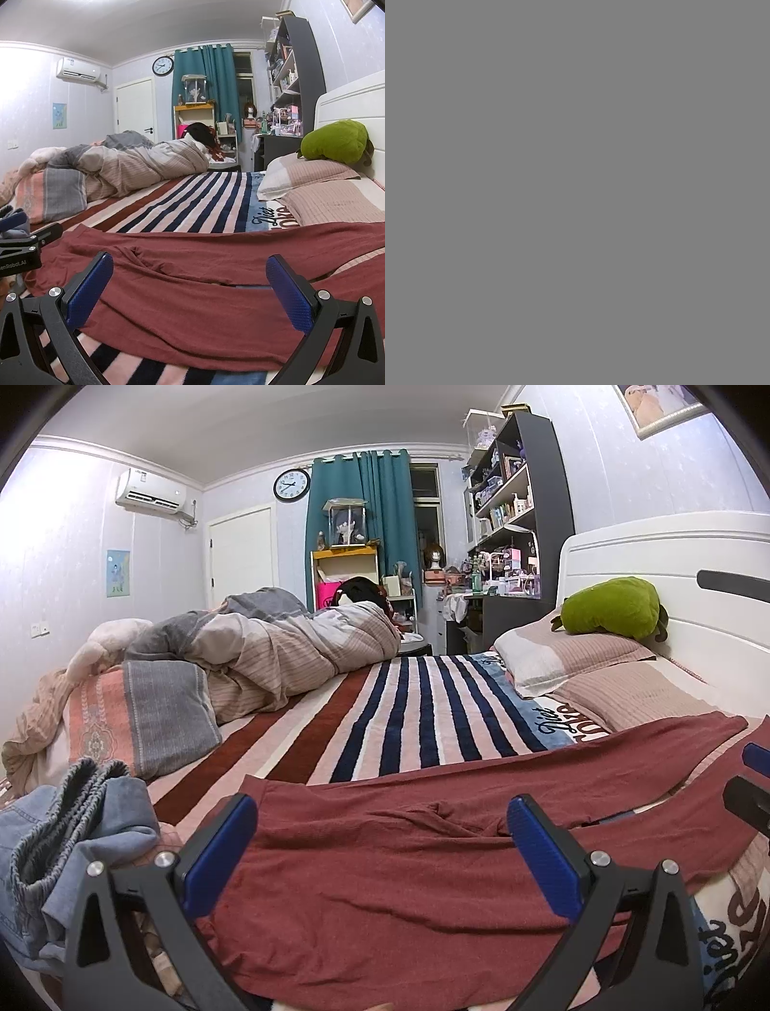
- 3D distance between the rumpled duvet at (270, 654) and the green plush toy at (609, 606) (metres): 0.943
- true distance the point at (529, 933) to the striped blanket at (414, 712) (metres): 0.547
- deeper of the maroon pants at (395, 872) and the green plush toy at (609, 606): green plush toy
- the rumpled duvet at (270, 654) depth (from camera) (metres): 0.674
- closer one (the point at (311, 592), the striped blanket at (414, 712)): striped blanket at (414, 712)
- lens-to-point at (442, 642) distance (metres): 2.848
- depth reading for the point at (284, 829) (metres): 0.293
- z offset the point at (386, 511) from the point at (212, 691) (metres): 1.788
